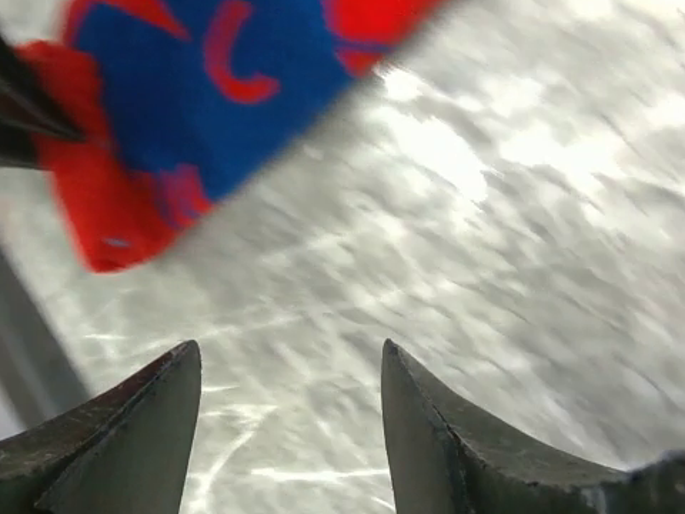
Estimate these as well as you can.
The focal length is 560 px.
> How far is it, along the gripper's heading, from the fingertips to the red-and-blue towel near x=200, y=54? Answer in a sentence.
Moving straight along its axis, the tool tip reaches the level of the red-and-blue towel near x=200, y=54 after 15.2 centimeters.
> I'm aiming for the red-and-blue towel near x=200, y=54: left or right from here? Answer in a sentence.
Relative to my fingers, the red-and-blue towel near x=200, y=54 is on my left.
